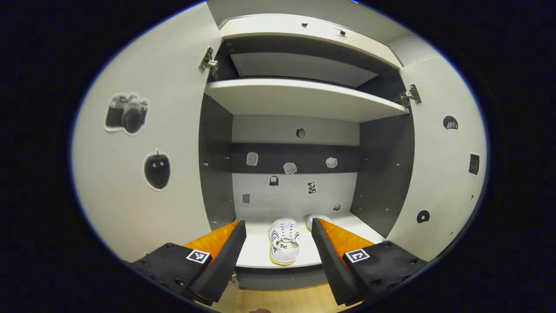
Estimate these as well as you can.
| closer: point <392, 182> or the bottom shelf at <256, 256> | the bottom shelf at <256, 256> |
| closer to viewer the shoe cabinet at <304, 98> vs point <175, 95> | point <175, 95> |
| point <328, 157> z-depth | 481 mm |
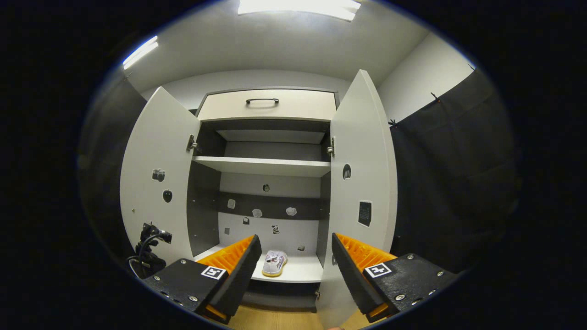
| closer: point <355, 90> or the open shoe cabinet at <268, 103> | point <355, 90> |
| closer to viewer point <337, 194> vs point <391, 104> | point <337, 194> |
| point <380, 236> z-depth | 130 mm |
